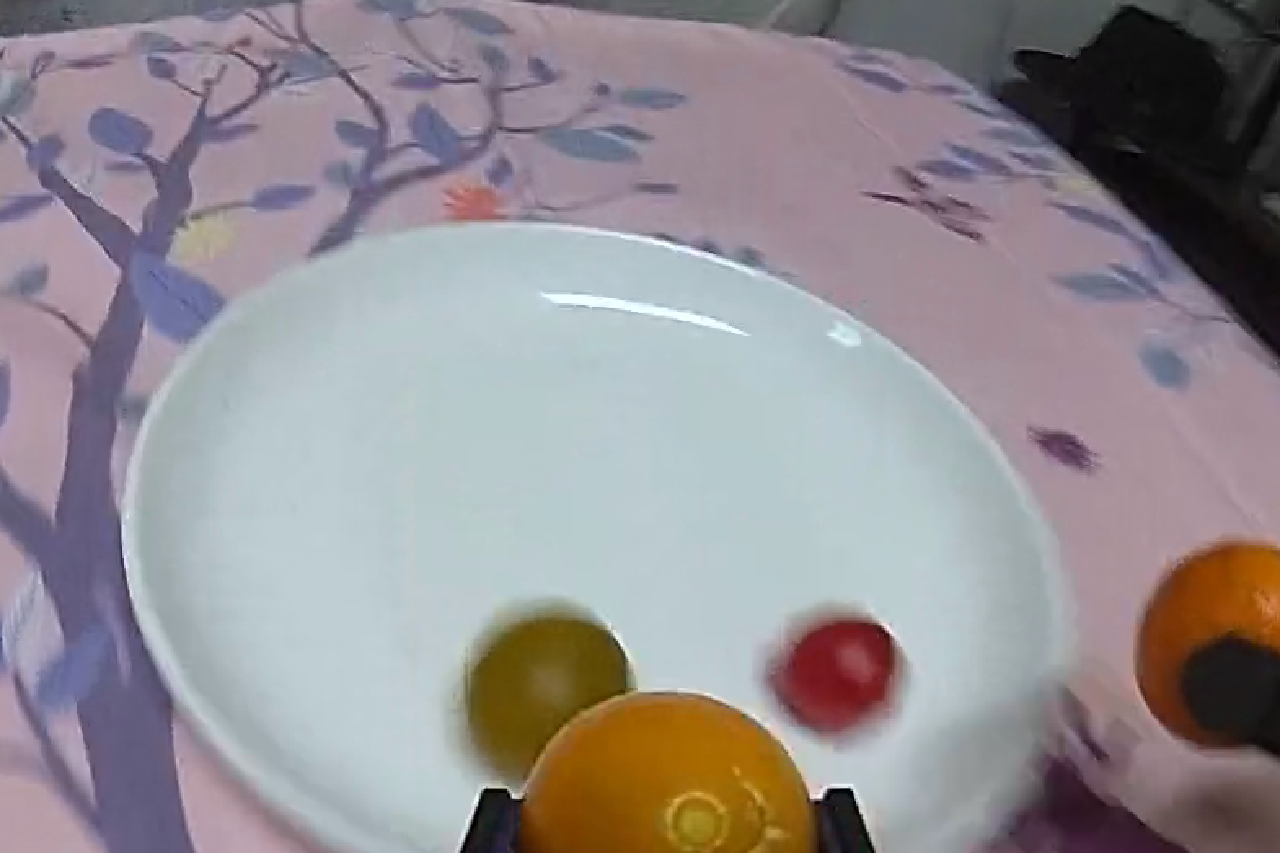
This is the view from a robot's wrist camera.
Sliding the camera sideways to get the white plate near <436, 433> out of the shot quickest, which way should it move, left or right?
Right

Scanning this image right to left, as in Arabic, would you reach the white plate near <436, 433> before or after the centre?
After

